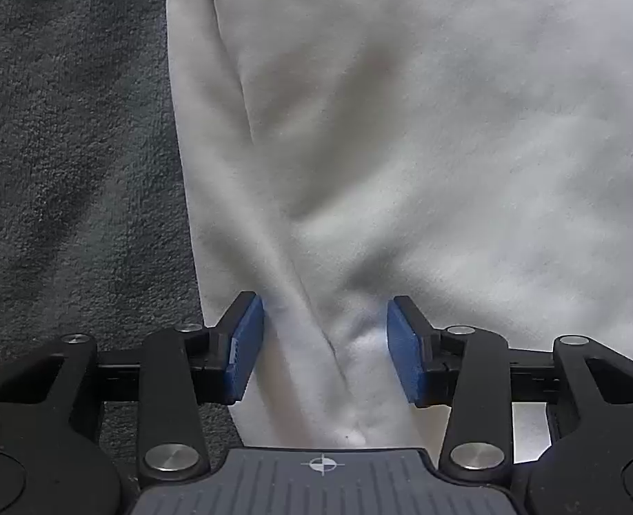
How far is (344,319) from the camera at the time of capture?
139 mm

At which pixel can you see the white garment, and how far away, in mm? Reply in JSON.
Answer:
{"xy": [496, 119], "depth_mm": 145}

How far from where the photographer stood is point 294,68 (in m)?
0.144

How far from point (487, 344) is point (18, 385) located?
8.9 centimetres

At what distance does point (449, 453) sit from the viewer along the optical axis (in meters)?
0.066

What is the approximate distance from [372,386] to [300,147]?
2.78 inches

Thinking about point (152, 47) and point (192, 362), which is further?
point (152, 47)

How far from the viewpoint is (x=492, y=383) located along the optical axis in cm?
8.3

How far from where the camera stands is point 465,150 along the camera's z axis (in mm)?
145

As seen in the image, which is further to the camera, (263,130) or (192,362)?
(263,130)

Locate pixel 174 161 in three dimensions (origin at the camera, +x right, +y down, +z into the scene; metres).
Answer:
(-0.047, -0.031, 0.164)

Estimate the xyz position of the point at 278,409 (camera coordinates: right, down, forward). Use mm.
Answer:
(-10, 42, 137)

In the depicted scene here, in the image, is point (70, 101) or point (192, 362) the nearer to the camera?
point (192, 362)

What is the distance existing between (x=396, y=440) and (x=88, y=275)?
0.366ft

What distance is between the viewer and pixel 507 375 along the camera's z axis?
0.086 m

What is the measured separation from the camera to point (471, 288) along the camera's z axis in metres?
0.143

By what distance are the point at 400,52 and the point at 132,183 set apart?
9.7cm

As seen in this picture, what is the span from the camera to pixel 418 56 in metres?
0.144
